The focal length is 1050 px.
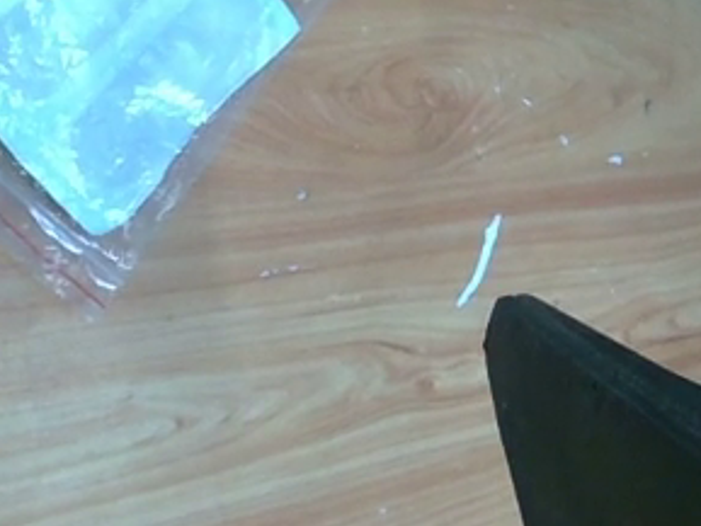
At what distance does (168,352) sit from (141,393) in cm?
1.3

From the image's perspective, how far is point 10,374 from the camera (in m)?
0.262

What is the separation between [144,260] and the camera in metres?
0.282

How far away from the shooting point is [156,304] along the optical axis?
28.6 cm

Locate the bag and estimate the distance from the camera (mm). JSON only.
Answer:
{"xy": [110, 32], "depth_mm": 268}

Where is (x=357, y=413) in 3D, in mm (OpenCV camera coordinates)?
(1, 46, 329)

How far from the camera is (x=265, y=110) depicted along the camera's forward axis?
0.302m

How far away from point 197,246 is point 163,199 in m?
0.017

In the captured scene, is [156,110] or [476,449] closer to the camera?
[156,110]

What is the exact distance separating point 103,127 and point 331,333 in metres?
0.097

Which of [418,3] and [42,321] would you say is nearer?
[42,321]

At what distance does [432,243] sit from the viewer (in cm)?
34.3

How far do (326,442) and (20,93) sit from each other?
0.140 metres

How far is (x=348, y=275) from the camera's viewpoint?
32.3cm

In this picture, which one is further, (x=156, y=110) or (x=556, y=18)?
(x=556, y=18)

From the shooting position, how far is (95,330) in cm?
27.6

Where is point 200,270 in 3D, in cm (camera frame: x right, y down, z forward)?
(-4.3, 0.2, 29.3)

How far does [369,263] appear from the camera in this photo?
1.077 ft
